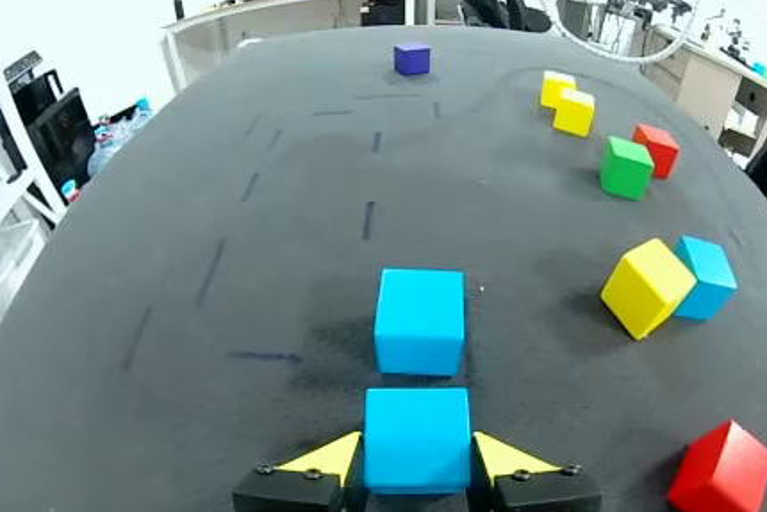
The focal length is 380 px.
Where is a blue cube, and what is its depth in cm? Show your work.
Location: (416, 439)
Endpoints: (362, 440), (470, 440)
Apparent size = 470 - 362 = 108 px
Physical size: about 3.0 cm
Depth = focal length * physical size / apparent size = 380 * 3.0 / 108 = 10.6 cm
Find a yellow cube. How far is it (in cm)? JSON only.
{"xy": [646, 289], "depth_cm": 14.1}
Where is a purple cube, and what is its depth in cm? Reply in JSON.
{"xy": [409, 57], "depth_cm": 33.9}
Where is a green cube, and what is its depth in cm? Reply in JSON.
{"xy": [625, 168], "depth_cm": 20.9}
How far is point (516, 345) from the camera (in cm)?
15.6
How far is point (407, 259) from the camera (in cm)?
18.7
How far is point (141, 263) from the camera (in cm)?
18.8
